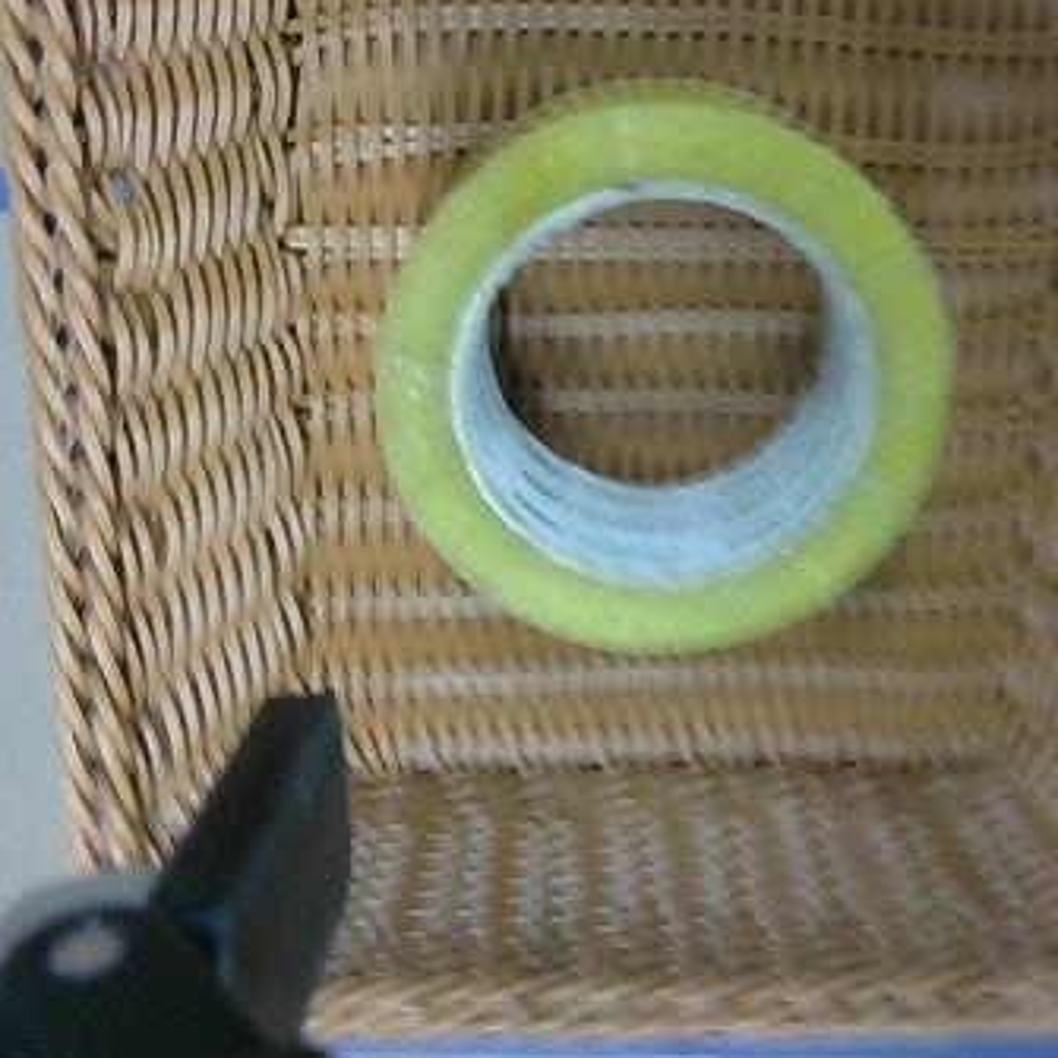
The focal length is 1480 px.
Is the tape too big across to fit between gripper fingers set to 20cm? Yes or no?
no
To sit in the horizontal centre of the image, should the tape move right or left?
left
